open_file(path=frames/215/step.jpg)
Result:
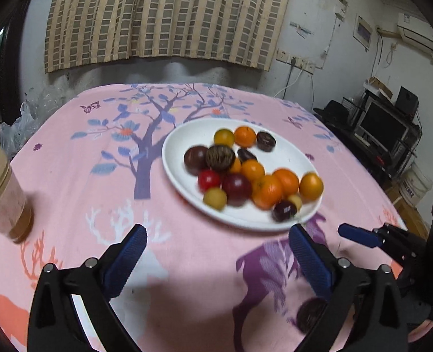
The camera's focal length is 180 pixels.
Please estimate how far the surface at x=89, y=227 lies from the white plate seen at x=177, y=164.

Approximately 0.147 m.

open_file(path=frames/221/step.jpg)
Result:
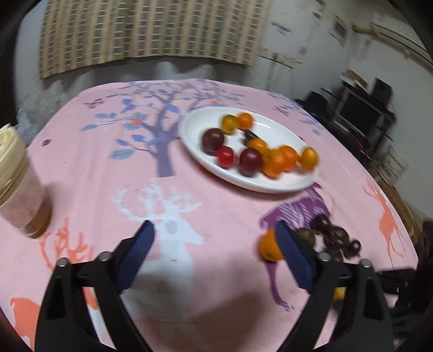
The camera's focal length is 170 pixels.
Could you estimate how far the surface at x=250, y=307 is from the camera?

Approximately 0.121 m.

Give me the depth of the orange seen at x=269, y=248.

Approximately 0.149 m.

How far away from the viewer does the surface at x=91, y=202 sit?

Approximately 0.164 m.

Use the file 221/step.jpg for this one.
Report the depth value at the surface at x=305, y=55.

Approximately 0.935 m.

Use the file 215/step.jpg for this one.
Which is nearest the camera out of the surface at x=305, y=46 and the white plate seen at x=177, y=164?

The white plate seen at x=177, y=164.

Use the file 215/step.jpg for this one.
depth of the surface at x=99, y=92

Approximately 0.436 m.

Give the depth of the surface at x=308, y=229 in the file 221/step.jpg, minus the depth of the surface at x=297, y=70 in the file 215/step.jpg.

-0.803 m.

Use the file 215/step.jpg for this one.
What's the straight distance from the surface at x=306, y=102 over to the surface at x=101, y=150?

Approximately 1.372 m.

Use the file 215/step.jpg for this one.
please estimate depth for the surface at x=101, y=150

Approximately 0.256 m.

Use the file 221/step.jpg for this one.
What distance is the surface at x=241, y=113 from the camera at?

Approximately 0.342 m.

